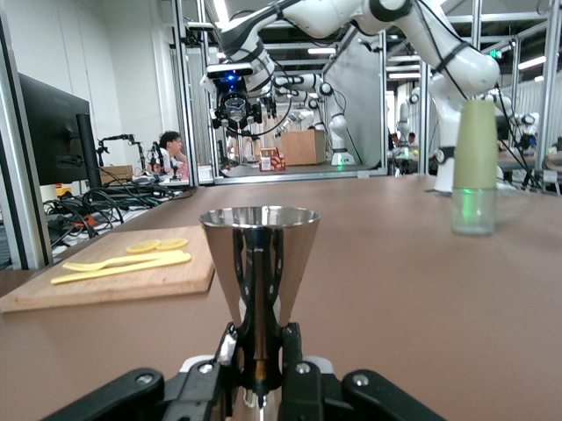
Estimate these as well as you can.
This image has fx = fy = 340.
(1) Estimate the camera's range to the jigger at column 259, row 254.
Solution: 11.1cm
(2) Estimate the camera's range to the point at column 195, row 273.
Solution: 44.0cm
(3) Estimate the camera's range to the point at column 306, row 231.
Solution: 11.8cm
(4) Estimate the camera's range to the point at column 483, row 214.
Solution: 58.9cm
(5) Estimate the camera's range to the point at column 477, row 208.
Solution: 59.0cm
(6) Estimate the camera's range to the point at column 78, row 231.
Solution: 78.4cm
